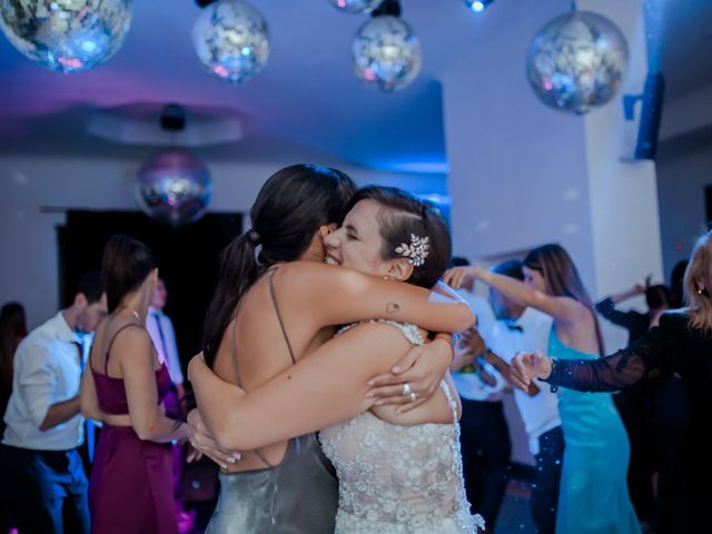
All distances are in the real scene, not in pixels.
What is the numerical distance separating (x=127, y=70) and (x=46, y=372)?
9.51ft

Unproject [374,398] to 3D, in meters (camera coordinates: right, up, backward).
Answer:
(0.03, -0.23, -1.30)

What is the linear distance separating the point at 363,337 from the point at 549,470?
218cm

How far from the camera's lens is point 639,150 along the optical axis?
4047 millimetres

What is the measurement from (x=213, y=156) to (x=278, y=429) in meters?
6.90

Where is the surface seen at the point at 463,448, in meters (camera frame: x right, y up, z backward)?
(0.56, -0.95, -3.99)

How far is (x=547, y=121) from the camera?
14.7ft

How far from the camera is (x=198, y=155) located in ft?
25.2

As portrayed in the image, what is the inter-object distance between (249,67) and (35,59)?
975mm

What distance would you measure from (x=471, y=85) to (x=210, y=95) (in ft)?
6.73

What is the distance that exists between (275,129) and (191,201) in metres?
1.47

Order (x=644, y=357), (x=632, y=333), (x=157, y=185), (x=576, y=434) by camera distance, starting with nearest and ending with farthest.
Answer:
(x=644, y=357)
(x=576, y=434)
(x=632, y=333)
(x=157, y=185)

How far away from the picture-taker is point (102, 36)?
2.36 metres

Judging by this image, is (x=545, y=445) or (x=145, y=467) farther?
(x=545, y=445)

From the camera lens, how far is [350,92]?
589 centimetres

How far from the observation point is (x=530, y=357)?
202 cm

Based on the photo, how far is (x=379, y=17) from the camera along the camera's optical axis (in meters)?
3.43

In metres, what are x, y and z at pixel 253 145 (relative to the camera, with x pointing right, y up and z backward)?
(-1.00, 1.19, -7.43)

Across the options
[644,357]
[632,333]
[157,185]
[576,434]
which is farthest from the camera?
[157,185]

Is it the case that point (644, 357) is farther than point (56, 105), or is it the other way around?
point (56, 105)

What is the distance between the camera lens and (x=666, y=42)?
489 cm

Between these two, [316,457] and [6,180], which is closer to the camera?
[316,457]

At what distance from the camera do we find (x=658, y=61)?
4199 mm
